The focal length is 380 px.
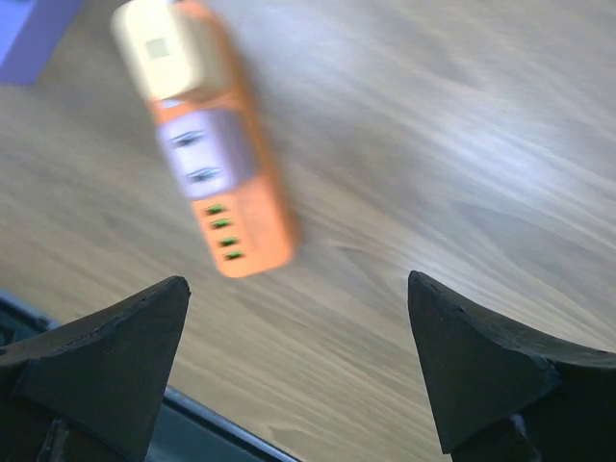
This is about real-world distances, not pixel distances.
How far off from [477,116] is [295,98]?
0.112 meters

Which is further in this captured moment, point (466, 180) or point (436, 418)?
point (466, 180)

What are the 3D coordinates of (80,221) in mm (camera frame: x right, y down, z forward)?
(-171, -9, 280)

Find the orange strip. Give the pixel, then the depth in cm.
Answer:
[249, 221], 23.0 cm

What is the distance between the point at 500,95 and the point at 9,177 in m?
0.340

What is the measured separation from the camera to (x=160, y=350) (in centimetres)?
12.3

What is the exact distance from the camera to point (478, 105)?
22.8 cm

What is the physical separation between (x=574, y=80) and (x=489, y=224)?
3.75 inches

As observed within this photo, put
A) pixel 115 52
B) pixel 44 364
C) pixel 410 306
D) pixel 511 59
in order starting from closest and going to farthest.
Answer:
pixel 44 364 → pixel 410 306 → pixel 511 59 → pixel 115 52

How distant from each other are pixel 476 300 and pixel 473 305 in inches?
6.92

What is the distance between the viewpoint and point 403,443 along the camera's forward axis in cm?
30.8

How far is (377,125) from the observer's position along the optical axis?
23.8cm

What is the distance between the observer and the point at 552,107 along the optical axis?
0.734 feet

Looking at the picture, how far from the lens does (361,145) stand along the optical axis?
24.3 cm

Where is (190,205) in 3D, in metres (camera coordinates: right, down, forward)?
(-0.084, -0.020, 0.267)

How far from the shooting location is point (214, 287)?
0.930ft

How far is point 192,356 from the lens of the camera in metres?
0.304

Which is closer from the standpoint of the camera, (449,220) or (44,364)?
(44,364)
